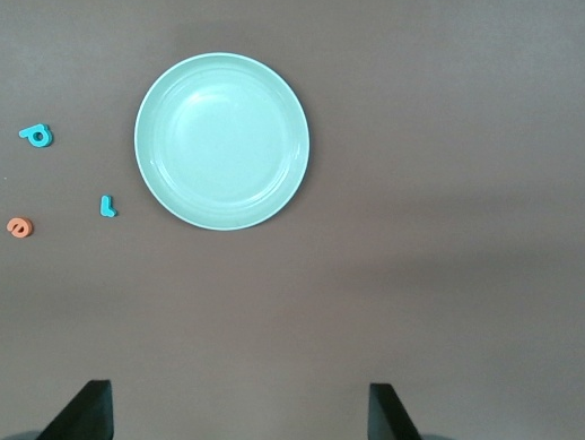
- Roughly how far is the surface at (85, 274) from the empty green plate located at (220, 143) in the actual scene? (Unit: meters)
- I'd say 0.248 m.
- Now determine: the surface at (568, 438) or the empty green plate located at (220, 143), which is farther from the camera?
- The surface at (568, 438) is further.
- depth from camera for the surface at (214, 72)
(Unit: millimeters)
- Roughly 495 mm from the viewpoint.
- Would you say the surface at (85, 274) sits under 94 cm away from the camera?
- Yes.
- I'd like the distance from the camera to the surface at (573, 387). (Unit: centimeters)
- Close to 62.6 cm.
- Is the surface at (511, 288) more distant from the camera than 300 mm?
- Yes.
